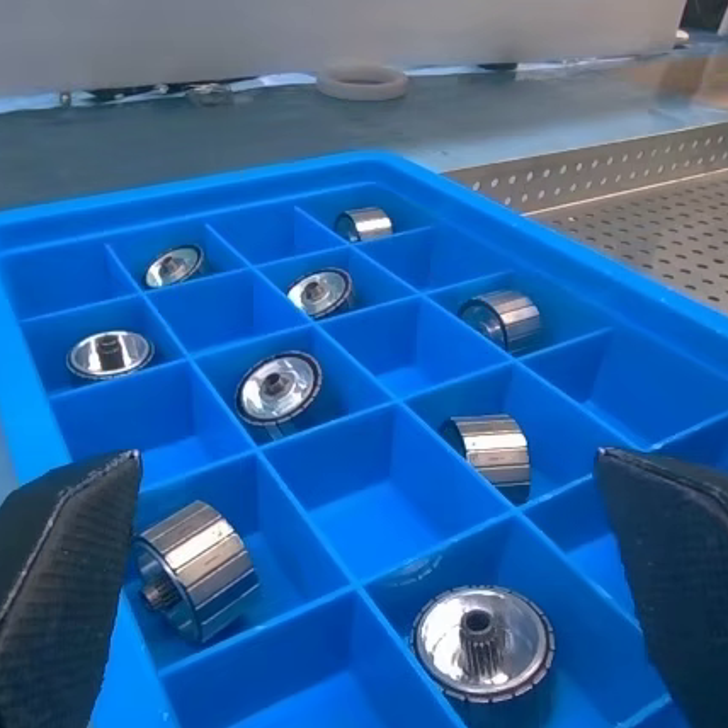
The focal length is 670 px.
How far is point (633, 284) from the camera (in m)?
0.25
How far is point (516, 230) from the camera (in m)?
0.29
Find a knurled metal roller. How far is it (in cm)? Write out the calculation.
Position in the image: (504, 315)
Opposite edges: (476, 297), (539, 338)
Size in the image = √((539 − 476)² + (338 − 297)²) = 75 px
Actual size ≈ 3.1 cm
Distance from the camera = focal length × actual size / size in the image = 670 × 3.1 / 75 = 27.7 cm
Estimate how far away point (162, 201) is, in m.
0.33
